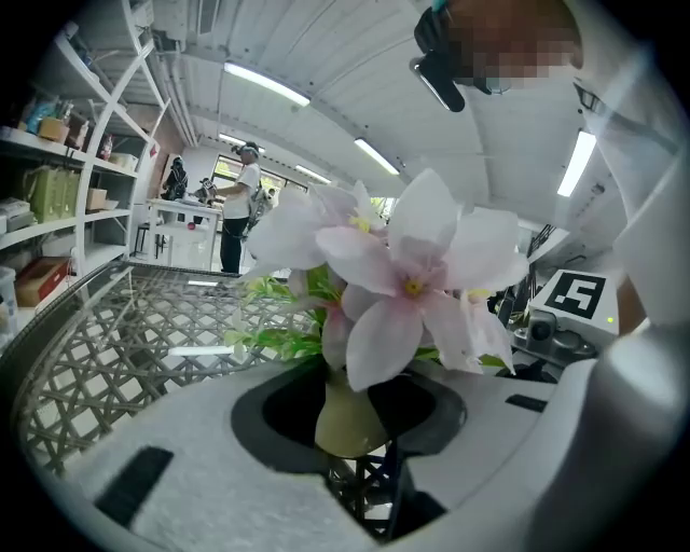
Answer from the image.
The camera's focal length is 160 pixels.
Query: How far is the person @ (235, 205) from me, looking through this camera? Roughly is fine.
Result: ~1.3 m
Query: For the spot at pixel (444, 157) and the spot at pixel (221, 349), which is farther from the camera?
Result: the spot at pixel (444, 157)
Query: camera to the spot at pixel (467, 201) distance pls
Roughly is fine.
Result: ~3.4 m
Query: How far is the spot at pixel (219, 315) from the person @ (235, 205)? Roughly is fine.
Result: ~1.6 m
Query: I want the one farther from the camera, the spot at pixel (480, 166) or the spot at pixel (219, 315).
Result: the spot at pixel (480, 166)
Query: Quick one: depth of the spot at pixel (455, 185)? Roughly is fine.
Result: ~3.0 m
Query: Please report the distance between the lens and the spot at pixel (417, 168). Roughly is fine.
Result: ~3.1 m
